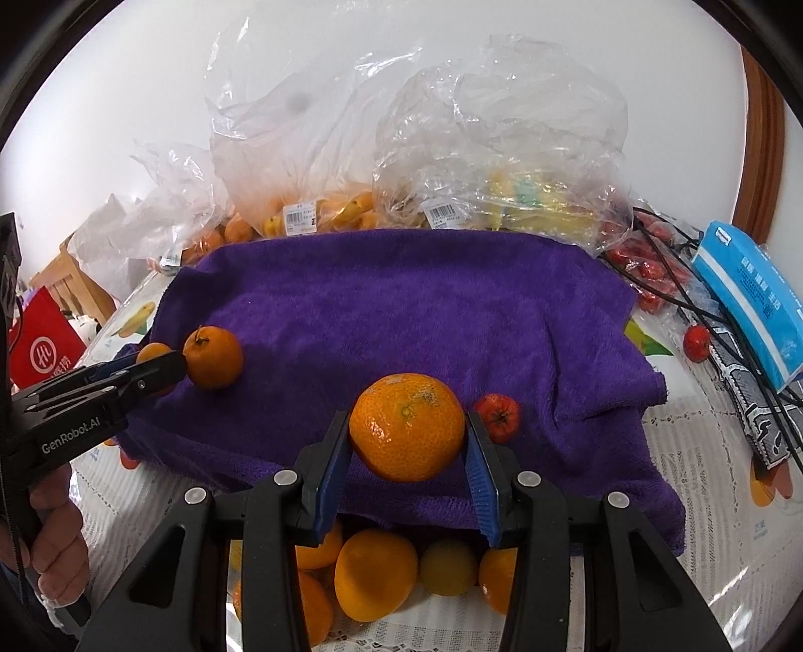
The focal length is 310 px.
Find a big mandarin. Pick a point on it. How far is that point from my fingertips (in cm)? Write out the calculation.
Where the fingertips would meet: pixel (410, 426), depth: about 12.9 cm
Big mandarin: pixel (408, 422), depth: about 9.7 cm
Forward = object depth - fingertip depth = 9.7 - 12.9 = -3.2 cm
Right of the fingertips: about -0.1 cm
Down from the fingertips: about -1.1 cm
Total distance = sqrt(forward^2 + right^2 + down^2) = sqrt((-3.2)^2 + (-0.1)^2 + (-1.1)^2) = 3.4 cm
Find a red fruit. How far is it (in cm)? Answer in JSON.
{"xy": [500, 413], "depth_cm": 13.3}
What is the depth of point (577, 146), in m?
0.153
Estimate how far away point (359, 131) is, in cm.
22.8
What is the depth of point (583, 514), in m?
0.063
